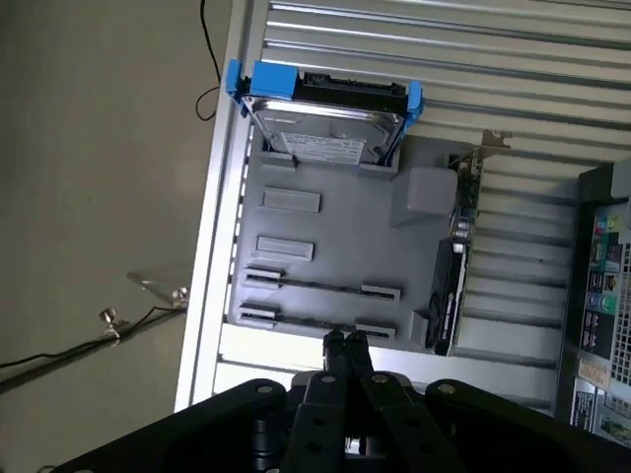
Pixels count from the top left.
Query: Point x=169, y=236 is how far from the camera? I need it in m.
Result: 1.254 metres
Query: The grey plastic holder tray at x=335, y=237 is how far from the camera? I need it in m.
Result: 0.370 metres
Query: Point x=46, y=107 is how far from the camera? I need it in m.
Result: 1.306 metres
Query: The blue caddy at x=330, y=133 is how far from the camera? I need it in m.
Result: 0.265 metres
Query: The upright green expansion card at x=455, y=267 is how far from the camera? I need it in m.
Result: 0.294 metres
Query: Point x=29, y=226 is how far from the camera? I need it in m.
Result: 1.292 metres
